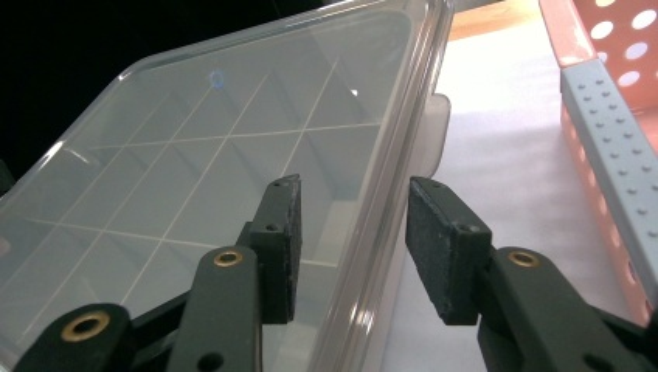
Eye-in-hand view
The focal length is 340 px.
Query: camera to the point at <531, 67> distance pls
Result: 23.8 centimeters
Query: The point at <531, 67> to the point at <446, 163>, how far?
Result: 10.1 centimeters
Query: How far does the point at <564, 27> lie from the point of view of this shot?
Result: 12.8 centimeters
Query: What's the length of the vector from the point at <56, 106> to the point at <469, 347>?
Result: 112.5 centimeters
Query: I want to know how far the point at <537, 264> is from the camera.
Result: 6.5 centimeters
